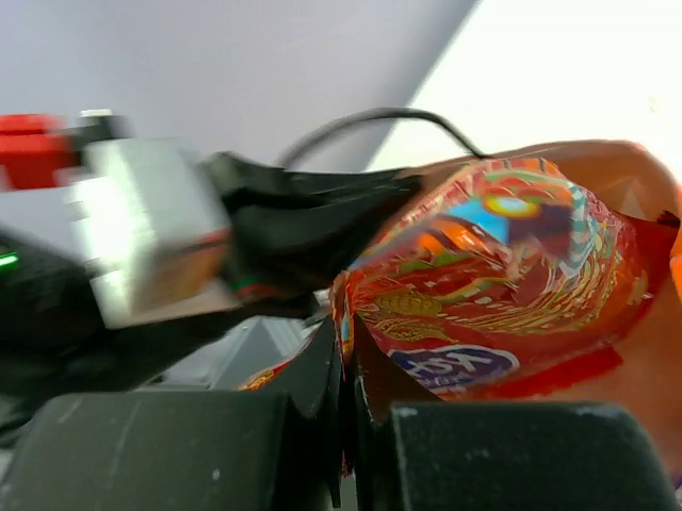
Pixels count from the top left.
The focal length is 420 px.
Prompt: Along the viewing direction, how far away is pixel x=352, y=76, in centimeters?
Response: 60.8 centimeters

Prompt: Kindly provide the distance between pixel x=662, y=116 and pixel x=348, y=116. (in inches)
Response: 15.6 inches

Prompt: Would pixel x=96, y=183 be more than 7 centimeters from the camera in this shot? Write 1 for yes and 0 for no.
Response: 1

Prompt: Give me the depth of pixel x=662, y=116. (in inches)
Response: 16.5 inches

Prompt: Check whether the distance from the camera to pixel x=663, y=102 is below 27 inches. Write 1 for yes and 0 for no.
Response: 1

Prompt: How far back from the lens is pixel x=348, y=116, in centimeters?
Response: 64.4 centimeters

